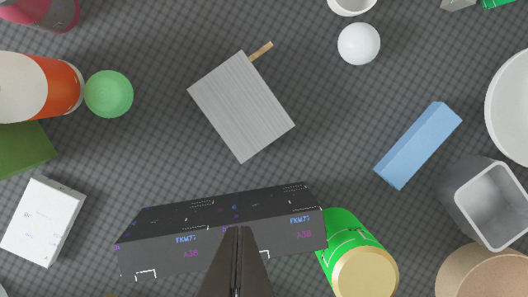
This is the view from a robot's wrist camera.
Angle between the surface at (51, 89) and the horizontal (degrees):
90
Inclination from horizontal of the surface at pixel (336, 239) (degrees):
90
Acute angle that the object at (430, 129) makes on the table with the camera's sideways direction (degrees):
49
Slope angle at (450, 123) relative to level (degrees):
0
